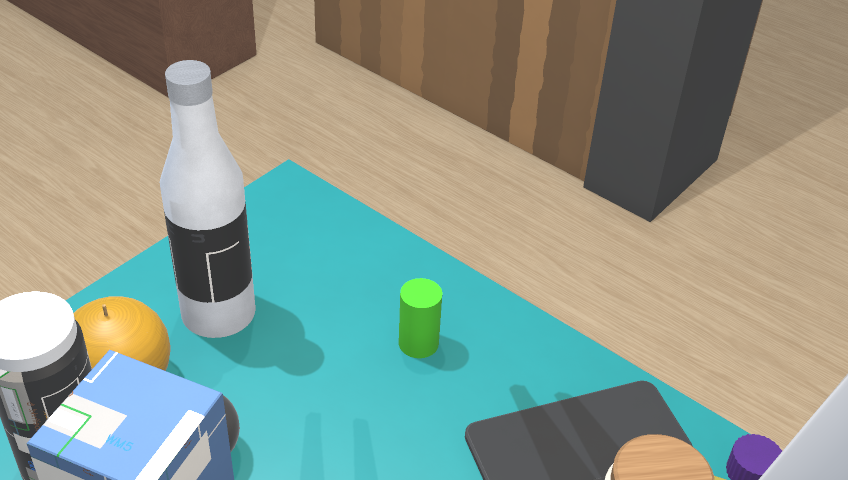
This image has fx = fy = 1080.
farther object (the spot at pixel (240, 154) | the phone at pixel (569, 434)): The spot at pixel (240, 154)
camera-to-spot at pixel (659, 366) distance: 72 inches
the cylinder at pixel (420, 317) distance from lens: 32 inches
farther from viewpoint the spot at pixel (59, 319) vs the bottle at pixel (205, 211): The bottle at pixel (205, 211)
